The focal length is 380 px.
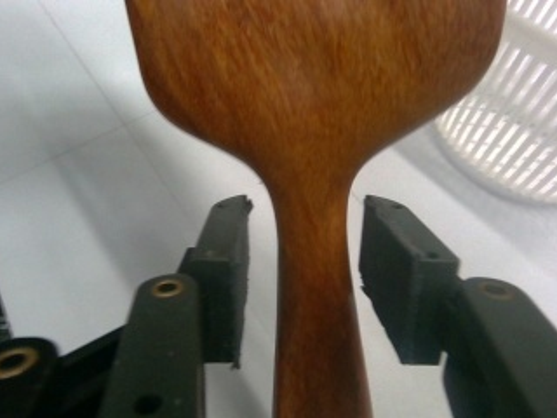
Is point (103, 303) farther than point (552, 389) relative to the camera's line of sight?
Yes

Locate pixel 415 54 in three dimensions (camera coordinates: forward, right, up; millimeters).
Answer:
(80, 29, 32)

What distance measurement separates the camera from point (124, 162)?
0.250 meters

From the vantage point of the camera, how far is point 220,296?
79 mm

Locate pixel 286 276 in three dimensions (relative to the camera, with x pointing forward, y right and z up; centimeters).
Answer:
(8.7, 0.2, -1.5)

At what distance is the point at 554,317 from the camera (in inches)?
7.89

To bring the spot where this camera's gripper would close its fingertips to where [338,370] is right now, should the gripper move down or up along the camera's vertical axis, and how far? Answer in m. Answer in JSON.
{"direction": "down", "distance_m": 0.029}

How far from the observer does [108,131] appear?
0.265 meters

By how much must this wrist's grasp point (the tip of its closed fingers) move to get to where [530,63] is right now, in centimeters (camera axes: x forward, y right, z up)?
(6.6, 11.2, 7.5)

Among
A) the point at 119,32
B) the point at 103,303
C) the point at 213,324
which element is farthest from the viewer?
the point at 119,32

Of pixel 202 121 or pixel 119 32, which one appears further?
pixel 119 32

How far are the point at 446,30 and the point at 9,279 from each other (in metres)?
0.239

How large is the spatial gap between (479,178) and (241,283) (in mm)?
209

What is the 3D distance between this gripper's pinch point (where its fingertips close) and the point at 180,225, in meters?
0.132

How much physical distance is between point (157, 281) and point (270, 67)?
50 millimetres

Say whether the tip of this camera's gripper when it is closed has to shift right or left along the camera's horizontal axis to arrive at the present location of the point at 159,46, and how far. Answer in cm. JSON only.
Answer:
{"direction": "left", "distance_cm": 3.2}

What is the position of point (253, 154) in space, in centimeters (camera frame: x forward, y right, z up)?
(8.6, -0.6, 1.2)

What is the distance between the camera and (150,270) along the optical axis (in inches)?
8.32

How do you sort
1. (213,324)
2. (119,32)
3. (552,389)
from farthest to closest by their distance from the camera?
(119,32) > (213,324) > (552,389)

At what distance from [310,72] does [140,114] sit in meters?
0.226

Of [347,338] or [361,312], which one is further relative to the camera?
[361,312]

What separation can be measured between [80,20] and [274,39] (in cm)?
33.4

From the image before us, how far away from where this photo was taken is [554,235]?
0.739ft

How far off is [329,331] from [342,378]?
0.010 m

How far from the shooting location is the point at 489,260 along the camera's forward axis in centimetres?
21.7

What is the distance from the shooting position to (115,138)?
26.1 centimetres

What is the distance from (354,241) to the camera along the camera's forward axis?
225mm
